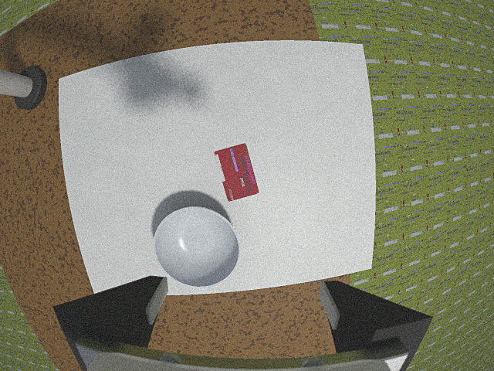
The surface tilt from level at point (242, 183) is 0°.
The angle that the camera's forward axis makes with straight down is 10°.
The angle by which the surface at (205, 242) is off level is 0°.
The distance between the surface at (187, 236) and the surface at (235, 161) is 15.0 centimetres.
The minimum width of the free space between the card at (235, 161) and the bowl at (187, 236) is 3.2 centimetres.
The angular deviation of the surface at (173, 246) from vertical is 49°.
